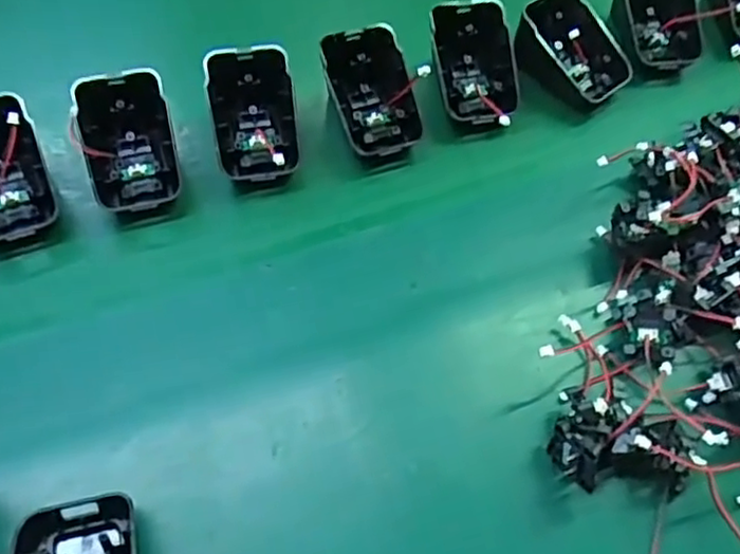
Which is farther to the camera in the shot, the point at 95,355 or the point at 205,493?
the point at 95,355

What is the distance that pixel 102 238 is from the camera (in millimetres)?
357

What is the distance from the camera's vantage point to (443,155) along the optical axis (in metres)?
0.392

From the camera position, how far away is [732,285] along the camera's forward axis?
0.319 metres

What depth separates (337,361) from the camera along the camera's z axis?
313mm

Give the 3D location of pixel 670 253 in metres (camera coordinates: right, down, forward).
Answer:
(0.146, -0.012, 0.339)

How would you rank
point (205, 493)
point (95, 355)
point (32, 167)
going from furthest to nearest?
point (32, 167) → point (95, 355) → point (205, 493)

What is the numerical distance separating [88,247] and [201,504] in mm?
150

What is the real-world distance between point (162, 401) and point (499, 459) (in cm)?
14.5

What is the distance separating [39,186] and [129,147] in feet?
0.164

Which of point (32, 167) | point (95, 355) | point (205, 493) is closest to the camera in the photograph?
point (205, 493)

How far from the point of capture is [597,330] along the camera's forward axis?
12.98 inches

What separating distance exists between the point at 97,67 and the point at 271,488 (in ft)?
1.764

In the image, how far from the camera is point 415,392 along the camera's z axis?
12.16 inches

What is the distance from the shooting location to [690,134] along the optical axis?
349mm

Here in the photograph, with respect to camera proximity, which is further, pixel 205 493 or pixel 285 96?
pixel 285 96

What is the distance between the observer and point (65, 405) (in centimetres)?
29.4

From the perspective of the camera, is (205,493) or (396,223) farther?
(396,223)

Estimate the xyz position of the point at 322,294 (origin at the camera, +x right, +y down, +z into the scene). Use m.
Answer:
(-0.022, 0.008, 0.331)

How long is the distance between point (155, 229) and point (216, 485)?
0.144m

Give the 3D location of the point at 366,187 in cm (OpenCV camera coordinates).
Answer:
(-0.2, -4.8, 38.0)

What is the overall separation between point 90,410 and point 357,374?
0.114 metres

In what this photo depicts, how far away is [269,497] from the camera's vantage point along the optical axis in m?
0.281
